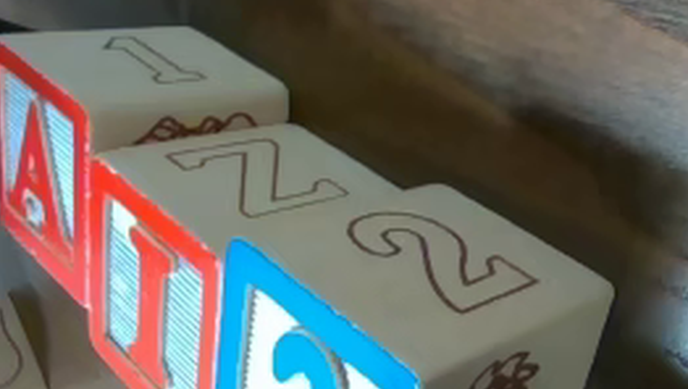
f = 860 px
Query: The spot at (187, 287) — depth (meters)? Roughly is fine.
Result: about 0.10 m
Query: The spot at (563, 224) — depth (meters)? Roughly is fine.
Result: about 0.10 m
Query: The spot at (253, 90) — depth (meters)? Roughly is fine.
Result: about 0.13 m
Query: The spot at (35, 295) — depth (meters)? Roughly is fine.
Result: about 0.23 m
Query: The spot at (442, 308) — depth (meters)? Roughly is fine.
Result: about 0.08 m
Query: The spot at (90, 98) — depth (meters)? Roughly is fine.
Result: about 0.12 m
